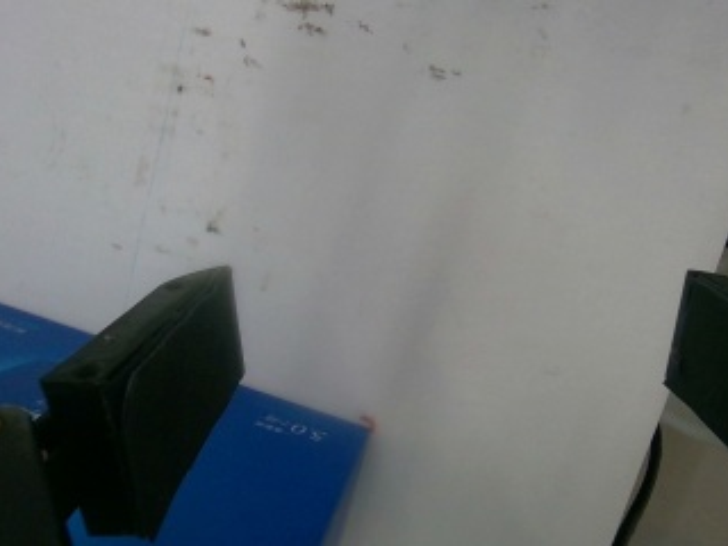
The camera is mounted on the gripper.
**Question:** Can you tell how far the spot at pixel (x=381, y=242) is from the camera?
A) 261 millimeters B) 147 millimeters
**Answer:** A)

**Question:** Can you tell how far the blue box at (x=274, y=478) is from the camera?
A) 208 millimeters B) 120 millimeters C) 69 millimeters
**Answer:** A)

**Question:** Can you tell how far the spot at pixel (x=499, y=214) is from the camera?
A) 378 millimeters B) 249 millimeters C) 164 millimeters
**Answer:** B)

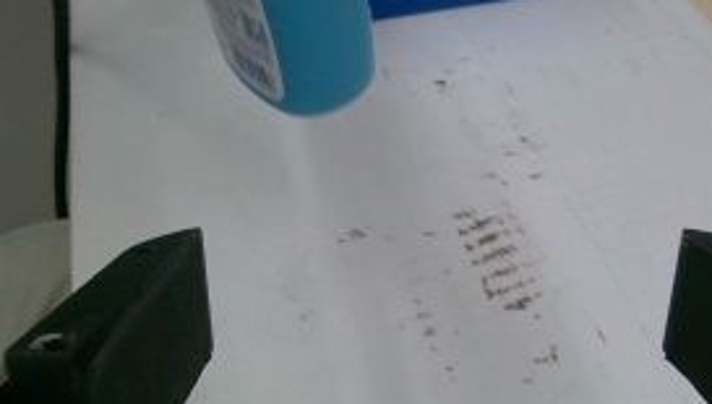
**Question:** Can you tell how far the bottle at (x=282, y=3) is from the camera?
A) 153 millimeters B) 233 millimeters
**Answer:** A)

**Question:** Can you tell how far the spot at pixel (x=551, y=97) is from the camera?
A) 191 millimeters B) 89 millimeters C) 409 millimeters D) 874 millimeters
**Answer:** C)

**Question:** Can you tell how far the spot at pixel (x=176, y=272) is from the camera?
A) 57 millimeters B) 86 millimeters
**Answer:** B)

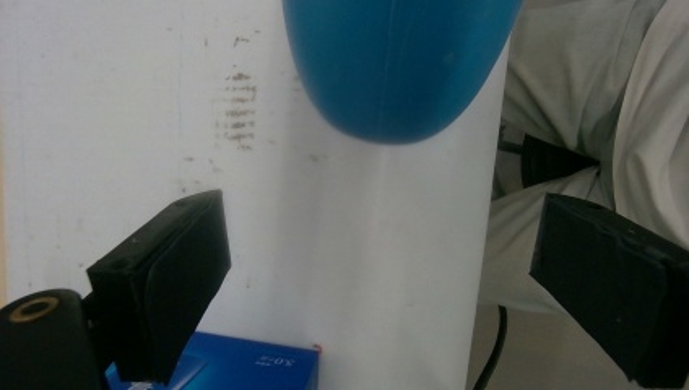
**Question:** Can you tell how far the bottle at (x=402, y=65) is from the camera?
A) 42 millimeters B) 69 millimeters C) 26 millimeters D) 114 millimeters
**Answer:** B)

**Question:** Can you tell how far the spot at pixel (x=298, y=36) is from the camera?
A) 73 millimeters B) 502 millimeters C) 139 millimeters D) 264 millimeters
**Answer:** A)

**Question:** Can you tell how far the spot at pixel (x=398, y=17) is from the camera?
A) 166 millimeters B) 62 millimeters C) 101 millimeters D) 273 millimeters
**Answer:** B)

